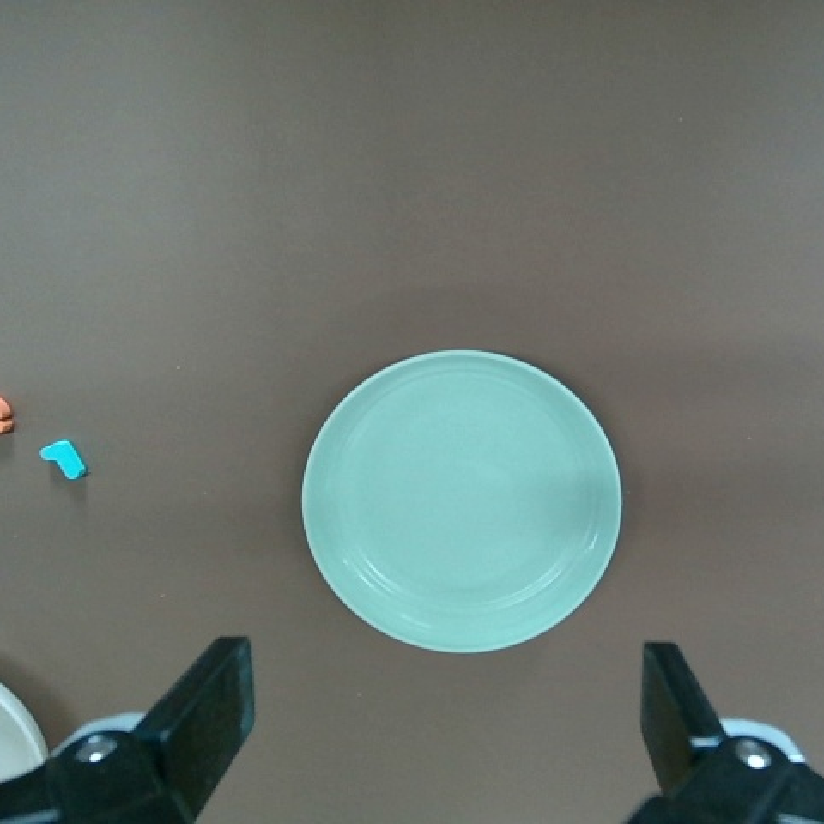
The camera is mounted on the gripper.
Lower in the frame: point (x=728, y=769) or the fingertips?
point (x=728, y=769)
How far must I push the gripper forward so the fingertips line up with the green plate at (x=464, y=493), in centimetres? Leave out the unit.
27.1
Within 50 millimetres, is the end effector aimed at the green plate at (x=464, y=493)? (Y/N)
Y
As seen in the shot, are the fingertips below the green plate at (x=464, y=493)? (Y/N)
Y
